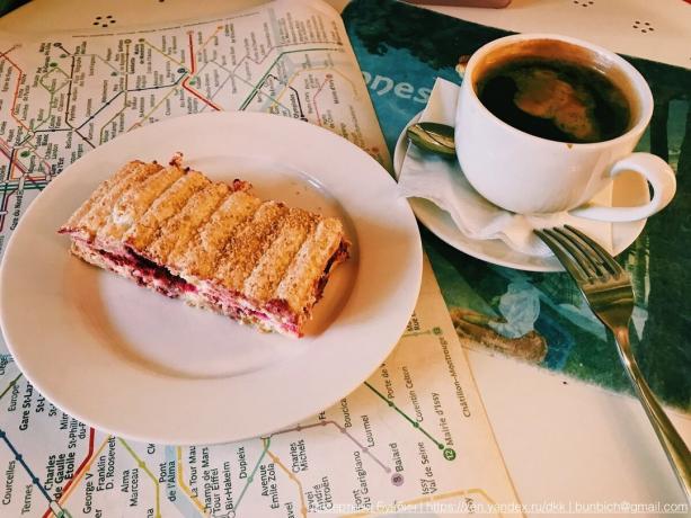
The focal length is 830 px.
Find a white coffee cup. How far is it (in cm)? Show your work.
Location: (548, 160)
Edge pixels: (460, 104), (674, 187)
Size in the image = sqrt((674 - 460)^2 + (187 - 104)^2) = 230 px
Actual size ≈ 11.4 cm
Depth = focal length * actual size / size in the image = 830 * 11.4 / 230 = 41.1 cm
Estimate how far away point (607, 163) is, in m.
0.398
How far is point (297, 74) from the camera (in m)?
0.555
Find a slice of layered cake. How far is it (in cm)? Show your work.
Location: (210, 244)
Edge pixels: (79, 208), (327, 276)
Size in the image = sqrt((327 - 79)^2 + (276 - 208)^2) = 257 px
Actual size ≈ 12.9 cm
Depth = focal length * actual size / size in the image = 830 * 12.9 / 257 = 41.7 cm
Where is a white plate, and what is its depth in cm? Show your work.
Location: (497, 247)
Edge pixels: (416, 215), (644, 226)
Size in the image = sqrt((644 - 416)^2 + (226 - 215)^2) = 228 px
Actual size ≈ 11.9 cm
Depth = focal length * actual size / size in the image = 830 * 11.9 / 228 = 43.3 cm
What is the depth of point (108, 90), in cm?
54.3
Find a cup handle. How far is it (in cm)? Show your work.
Location: (650, 175)
Edge pixels: (587, 219), (671, 168)
Size in the image = sqrt((671 - 587)^2 + (219 - 168)^2) = 98 px
Actual size ≈ 4.6 cm
Depth = focal length * actual size / size in the image = 830 * 4.6 / 98 = 39.0 cm
